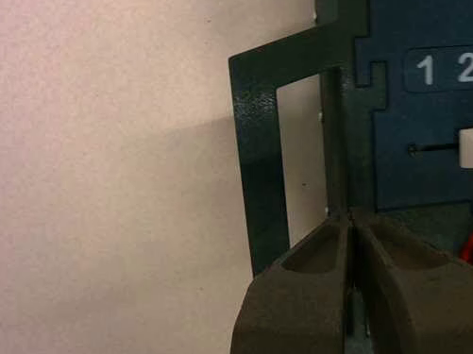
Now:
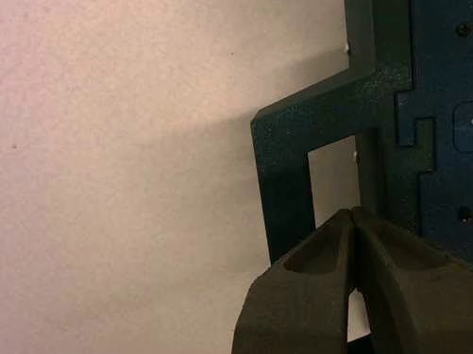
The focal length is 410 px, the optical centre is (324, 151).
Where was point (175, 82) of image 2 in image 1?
[155, 46]
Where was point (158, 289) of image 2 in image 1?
[131, 247]
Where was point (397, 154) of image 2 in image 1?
[355, 92]
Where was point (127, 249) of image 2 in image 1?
[103, 207]
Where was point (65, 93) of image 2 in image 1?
[48, 53]
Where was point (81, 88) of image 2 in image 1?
[64, 48]
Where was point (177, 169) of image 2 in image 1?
[154, 129]
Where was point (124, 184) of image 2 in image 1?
[102, 143]
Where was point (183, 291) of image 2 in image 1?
[156, 249]
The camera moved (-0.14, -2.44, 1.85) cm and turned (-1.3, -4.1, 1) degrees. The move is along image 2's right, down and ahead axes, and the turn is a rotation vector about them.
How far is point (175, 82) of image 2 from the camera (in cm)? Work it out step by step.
In image 1: (155, 46)
Lens distortion: small
With the camera's turn undone = (155, 46) rotated by (1.3, 4.1, -1) degrees = (186, 42)
Shift in y = 42 - 82 = -40 px
Pixels from centre = 42 - 151 = -109 px
Depth = (focal length * move down - pixels from centre * move ahead) / shift = (410 * (-2.44) - (-109) * 1.85) / (-40) = (-1000.4 - (-201.65)) / (-40) = -798.75 / (-40) = 20.0 cm
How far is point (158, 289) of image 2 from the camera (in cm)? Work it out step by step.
In image 1: (131, 247)
Lens distortion: small
With the camera's turn undone = (131, 247) rotated by (1.3, 4.1, -1) degrees = (168, 237)
Shift in y = 237 - 289 = -52 px
Pixels from centre = 237 - 151 = 86 px
Depth = (focal length * move down - pixels from centre * move ahead) / shift = (410 * (-2.44) - 86 * 1.85) / (-52) = (-1000.4 - 159.1) / (-52) = -1159.5 / (-52) = 22.3 cm
